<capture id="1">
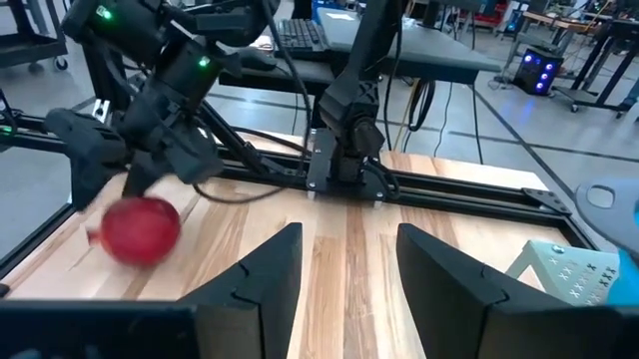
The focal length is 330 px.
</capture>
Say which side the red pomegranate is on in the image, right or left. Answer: left
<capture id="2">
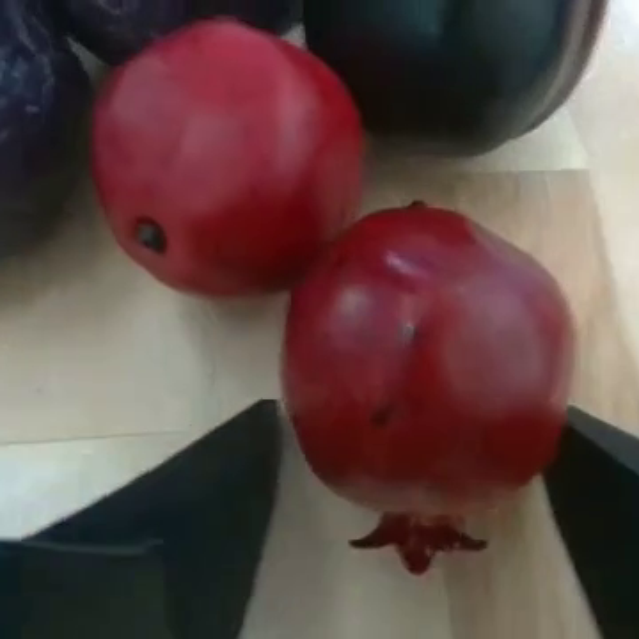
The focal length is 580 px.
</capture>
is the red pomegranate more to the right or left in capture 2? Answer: right
